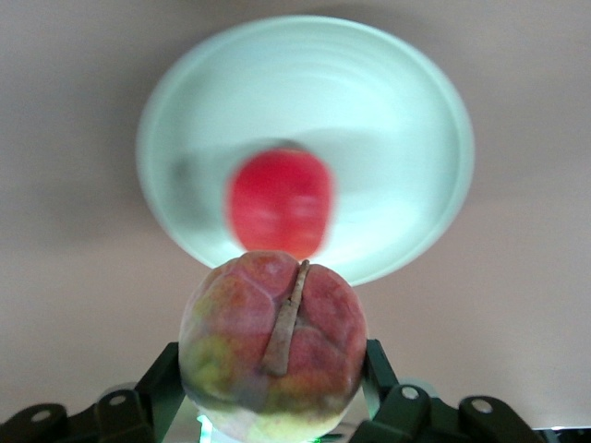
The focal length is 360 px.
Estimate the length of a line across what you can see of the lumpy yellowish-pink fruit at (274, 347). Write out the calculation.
Real size ≈ 6.9 cm
Opposite edges: (179, 347), (365, 347)
Size in the image = 365 − 179 = 186 px
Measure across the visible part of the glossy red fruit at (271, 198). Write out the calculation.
Real size ≈ 7.1 cm
Opposite edges: (229, 191), (329, 209)
Size in the image = √((329 − 229)² + (209 − 191)²) = 102 px
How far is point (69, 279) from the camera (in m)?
0.358
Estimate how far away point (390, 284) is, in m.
0.365
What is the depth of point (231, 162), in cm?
26.2
